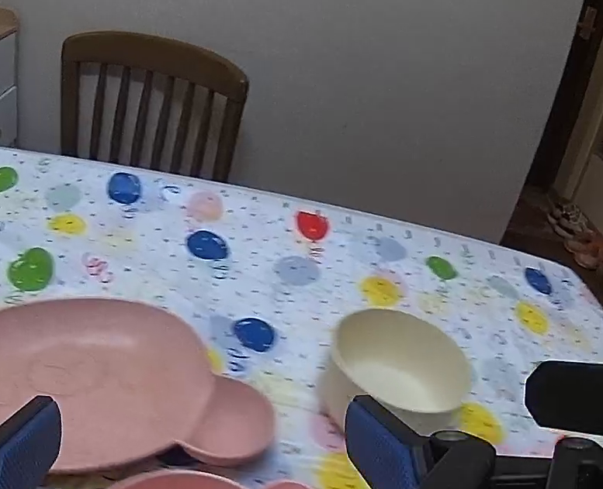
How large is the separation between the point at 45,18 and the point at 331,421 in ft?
3.716

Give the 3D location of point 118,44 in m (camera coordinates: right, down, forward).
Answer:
(-0.377, -0.432, 1.143)

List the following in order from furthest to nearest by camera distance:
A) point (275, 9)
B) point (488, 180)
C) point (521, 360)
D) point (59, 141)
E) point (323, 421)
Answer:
1. point (488, 180)
2. point (59, 141)
3. point (275, 9)
4. point (521, 360)
5. point (323, 421)

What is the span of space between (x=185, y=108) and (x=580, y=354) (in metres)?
0.926

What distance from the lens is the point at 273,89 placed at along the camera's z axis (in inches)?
49.85

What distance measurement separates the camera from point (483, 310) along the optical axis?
0.584 m

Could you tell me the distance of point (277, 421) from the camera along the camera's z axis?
357 mm

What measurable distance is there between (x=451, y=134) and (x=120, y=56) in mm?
773

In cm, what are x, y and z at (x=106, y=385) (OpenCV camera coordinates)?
(-13.4, 9.9, 38.1)

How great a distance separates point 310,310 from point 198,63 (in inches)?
30.24

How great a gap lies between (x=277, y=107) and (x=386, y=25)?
31.1 centimetres

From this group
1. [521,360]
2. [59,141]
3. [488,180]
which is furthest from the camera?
[488,180]

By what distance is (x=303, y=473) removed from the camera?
0.360 meters

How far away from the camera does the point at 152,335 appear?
41.2 centimetres

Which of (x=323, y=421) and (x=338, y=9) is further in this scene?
(x=338, y=9)

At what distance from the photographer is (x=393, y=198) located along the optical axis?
1416 millimetres

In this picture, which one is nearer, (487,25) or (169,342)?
(169,342)

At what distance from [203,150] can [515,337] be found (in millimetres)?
822

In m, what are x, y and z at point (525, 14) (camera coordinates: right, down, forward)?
(0.531, -0.522, 1.193)

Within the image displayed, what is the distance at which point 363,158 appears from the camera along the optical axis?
1.359 metres

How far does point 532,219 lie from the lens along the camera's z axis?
277.0cm

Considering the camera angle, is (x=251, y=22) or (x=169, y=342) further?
(x=251, y=22)

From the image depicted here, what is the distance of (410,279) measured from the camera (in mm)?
600
